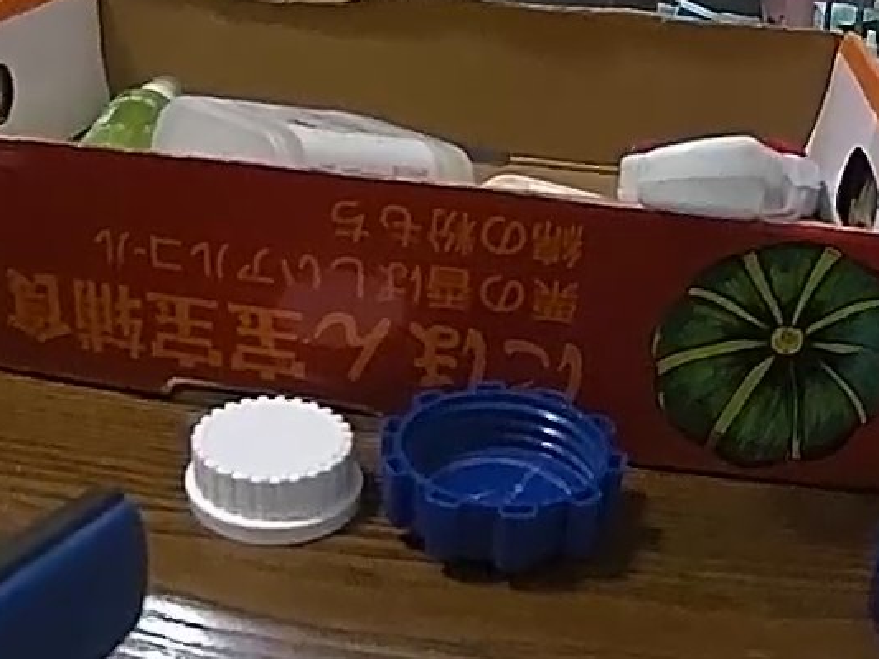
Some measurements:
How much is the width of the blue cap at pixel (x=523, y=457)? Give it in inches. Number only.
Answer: 2.0
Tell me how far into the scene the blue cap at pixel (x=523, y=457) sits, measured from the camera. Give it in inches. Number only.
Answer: 11.0
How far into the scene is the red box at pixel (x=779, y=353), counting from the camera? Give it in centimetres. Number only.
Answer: 28.2
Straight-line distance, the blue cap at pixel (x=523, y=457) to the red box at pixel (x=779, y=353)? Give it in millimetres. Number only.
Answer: 64
